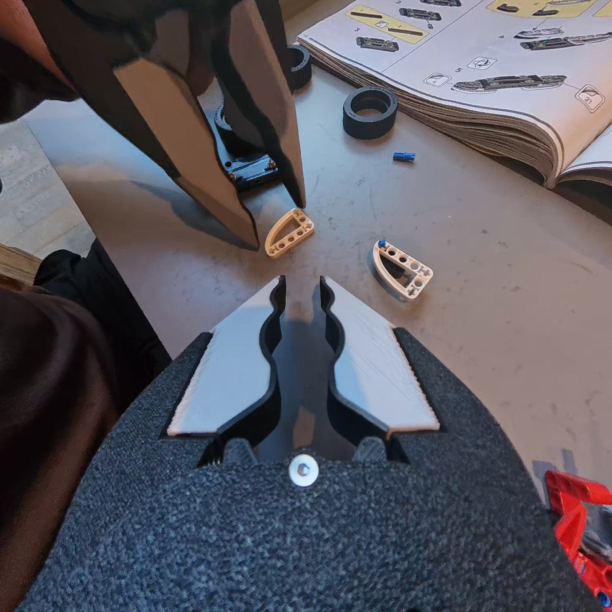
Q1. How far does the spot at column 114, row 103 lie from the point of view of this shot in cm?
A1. Estimated at 10.2 centimetres.

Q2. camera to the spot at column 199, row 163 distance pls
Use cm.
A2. 12.8 centimetres, roughly.

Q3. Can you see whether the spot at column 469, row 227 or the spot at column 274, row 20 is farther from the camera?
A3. The spot at column 469, row 227 is deeper.

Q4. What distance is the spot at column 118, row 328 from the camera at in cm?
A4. The camera is 28.5 centimetres from the spot at column 118, row 328.

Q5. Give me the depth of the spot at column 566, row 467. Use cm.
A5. About 12.5 centimetres from the camera.

